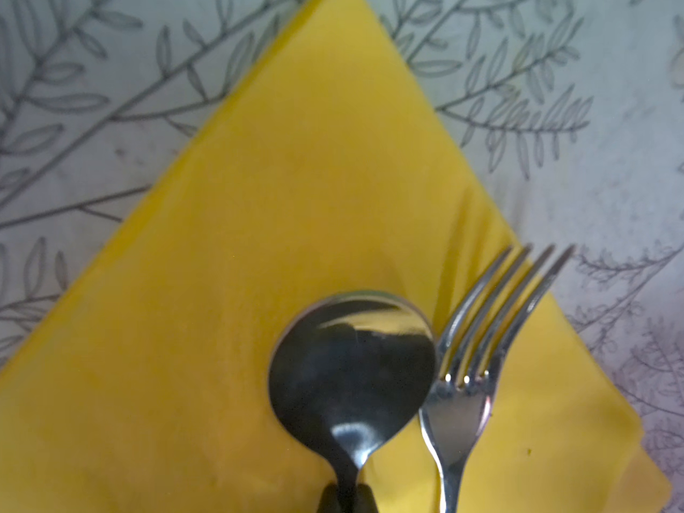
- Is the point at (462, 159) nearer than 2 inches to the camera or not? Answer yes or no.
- No
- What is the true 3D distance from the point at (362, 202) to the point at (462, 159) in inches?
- 0.9 inches
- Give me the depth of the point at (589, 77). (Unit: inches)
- 3.1 inches
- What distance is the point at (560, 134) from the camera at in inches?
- 3.2 inches
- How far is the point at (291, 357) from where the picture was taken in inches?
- 2.8 inches
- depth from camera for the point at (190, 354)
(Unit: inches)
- 2.7 inches
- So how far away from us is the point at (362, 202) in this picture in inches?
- 2.8 inches
